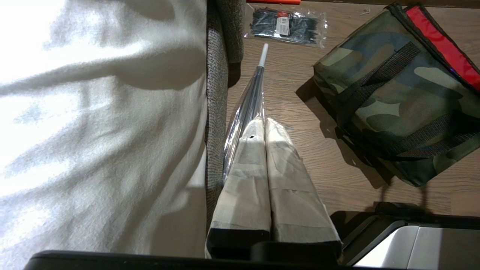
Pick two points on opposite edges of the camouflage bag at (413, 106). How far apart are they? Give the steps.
Actual span ≈ 29.5 cm
Edge pixels: (353, 32), (458, 160)
Span in pixels = sqrt((458 - 353)^2 + (160 - 32)^2) = 166 px
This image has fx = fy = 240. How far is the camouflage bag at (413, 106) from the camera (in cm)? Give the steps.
Depth = focal length * actual span / span in pixels = 240 * 29.5 / 166 = 42.7 cm
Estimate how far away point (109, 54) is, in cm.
10.5
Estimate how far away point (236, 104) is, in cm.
64.6
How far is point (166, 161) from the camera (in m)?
0.160
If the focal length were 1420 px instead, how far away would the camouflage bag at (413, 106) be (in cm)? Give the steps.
Depth = focal length * actual span / span in pixels = 1420 * 29.5 / 166 = 252.3 cm
